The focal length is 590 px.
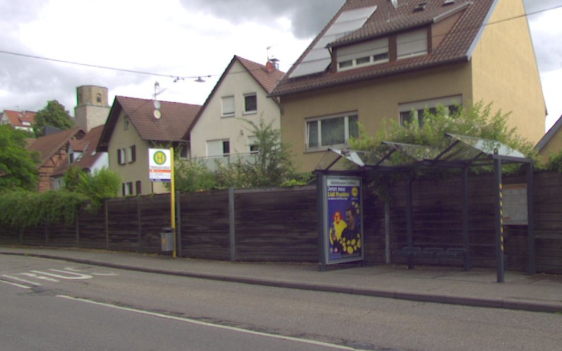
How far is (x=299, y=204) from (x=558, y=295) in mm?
7977

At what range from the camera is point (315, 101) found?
1022 inches

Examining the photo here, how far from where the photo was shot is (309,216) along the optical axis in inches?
611

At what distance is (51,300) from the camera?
13062 millimetres

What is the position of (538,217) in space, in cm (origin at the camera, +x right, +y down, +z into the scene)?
(515, 82, 1124)

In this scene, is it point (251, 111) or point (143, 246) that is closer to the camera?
point (143, 246)

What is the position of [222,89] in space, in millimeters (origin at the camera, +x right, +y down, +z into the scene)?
(-3619, -5339, 38803)

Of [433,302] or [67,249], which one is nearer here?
[433,302]

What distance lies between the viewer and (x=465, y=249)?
12.2m

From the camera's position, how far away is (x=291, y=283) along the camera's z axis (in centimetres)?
1219

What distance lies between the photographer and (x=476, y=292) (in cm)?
951

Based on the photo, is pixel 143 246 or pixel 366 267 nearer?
pixel 366 267

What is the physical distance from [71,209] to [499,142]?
64.4 feet

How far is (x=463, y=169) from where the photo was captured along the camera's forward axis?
1258 cm

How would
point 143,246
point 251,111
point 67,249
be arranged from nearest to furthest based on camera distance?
point 143,246 → point 67,249 → point 251,111

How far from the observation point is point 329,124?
2610 centimetres

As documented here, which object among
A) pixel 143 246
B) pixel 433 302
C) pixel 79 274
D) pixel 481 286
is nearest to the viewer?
pixel 433 302

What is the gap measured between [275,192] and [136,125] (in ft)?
96.8

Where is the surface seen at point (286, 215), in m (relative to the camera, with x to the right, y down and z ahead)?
(0.17, 1.04, 15.93)

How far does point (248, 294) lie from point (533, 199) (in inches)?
237

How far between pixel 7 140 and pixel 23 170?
6.11 feet

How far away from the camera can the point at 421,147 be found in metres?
13.4

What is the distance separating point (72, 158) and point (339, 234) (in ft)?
159
